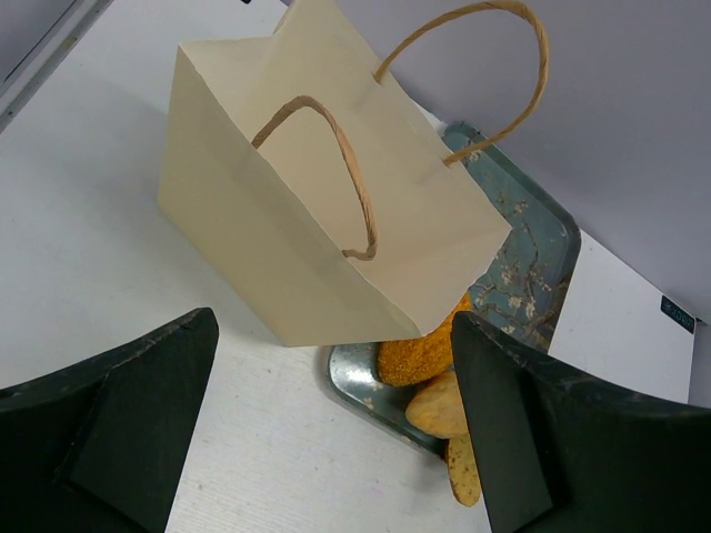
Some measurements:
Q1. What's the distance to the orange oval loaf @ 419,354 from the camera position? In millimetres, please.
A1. 509

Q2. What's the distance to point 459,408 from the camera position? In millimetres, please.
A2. 515

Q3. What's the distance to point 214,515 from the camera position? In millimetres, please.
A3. 439

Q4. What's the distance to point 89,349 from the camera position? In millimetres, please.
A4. 417

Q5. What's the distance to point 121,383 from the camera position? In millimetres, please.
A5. 89

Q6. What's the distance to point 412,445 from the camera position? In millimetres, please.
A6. 546

